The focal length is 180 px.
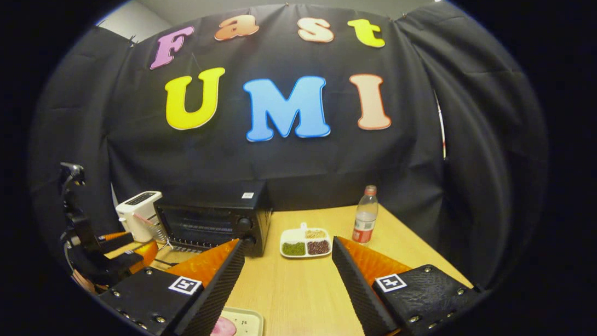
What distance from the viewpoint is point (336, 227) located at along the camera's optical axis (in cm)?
61.9

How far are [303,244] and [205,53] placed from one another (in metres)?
1.16

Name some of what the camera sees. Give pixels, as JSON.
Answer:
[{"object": "food tray", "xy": [237, 330]}]

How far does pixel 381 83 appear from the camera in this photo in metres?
0.76

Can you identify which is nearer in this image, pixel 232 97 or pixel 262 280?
pixel 262 280

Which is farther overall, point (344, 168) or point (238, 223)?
point (344, 168)

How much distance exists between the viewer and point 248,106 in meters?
0.74

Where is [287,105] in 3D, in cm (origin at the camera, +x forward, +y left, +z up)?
(75.1, 4.7, 32.3)

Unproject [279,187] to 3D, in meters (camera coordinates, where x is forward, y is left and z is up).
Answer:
(0.808, 0.090, -0.102)

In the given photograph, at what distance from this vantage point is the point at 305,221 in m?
0.68

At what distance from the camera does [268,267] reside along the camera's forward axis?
15.49 inches

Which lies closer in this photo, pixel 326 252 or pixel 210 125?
pixel 326 252

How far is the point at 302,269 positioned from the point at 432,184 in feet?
2.83

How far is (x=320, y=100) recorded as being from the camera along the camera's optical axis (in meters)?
0.76

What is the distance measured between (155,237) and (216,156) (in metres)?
0.51

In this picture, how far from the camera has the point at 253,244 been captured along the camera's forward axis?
1.362 ft

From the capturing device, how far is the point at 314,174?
80.8 cm

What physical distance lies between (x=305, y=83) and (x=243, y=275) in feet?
2.87
